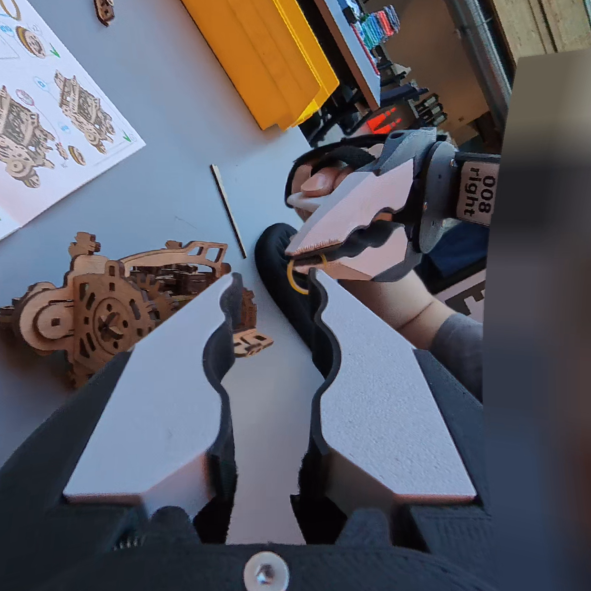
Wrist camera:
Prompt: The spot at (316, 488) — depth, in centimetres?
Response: 29.5

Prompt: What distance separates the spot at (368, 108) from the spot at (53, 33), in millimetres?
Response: 1589

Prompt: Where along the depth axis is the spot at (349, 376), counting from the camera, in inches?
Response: 3.4

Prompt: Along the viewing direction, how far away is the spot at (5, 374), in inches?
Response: 6.3

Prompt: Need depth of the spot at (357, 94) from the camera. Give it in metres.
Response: 1.674

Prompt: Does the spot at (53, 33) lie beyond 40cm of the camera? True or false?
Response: false

